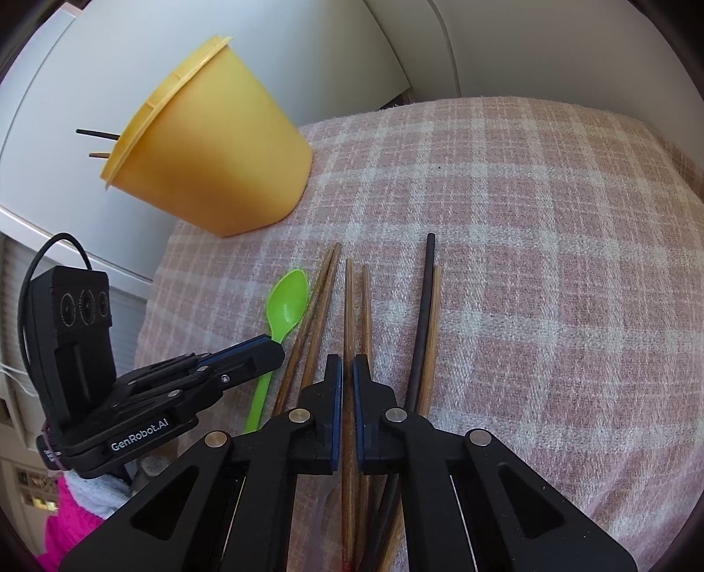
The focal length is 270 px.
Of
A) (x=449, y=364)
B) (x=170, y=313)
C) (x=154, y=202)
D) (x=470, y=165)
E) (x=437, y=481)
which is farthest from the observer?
(x=170, y=313)

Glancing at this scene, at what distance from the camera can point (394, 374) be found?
0.128 metres

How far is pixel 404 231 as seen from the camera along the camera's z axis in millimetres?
151

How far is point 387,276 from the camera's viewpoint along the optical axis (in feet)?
0.483

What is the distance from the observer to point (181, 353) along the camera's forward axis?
8.79 inches

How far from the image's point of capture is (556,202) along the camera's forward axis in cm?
11.0

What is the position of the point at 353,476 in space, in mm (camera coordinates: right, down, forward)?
(3, 95, 118)

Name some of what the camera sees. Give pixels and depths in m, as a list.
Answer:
- green spoon (286,304): 0.167 m
- pink checked cloth (528,220): 0.117 m
- yellow cup (211,159): 0.136 m
- black stick (425,299): 0.128 m
- brown chopstick (349,299): 0.152 m

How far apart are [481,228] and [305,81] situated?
37.1 cm

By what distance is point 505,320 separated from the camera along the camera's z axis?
0.361 ft

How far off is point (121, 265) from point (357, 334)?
47.2cm

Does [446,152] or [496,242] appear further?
[446,152]

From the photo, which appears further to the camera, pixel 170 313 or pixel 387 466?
pixel 170 313

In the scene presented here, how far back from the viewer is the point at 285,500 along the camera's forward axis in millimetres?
49

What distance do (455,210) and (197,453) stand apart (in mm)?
160

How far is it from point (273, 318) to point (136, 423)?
0.340ft

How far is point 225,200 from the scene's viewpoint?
0.571ft

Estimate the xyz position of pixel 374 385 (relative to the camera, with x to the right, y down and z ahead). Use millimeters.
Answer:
(10, 34, 96)
